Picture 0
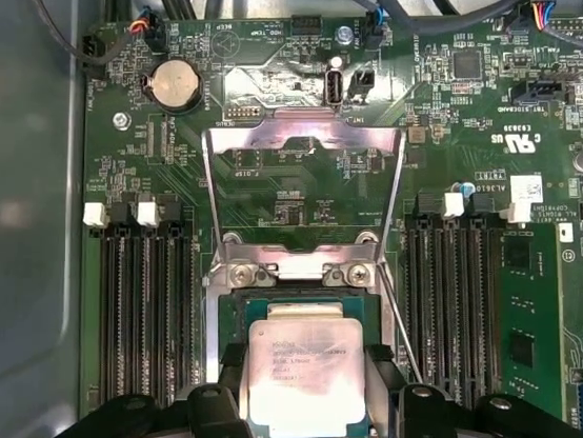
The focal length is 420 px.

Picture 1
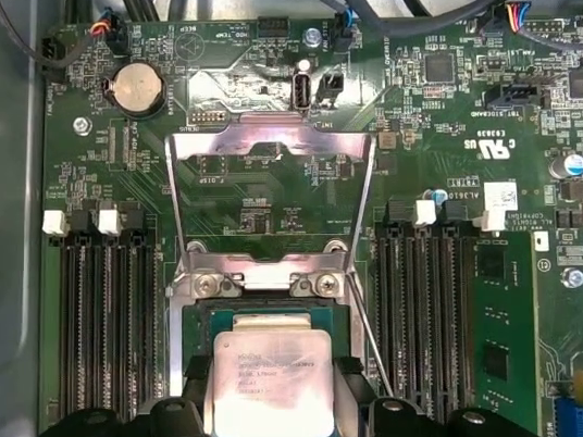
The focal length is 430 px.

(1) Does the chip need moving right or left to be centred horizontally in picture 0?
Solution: Left.
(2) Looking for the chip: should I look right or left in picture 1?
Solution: Right.
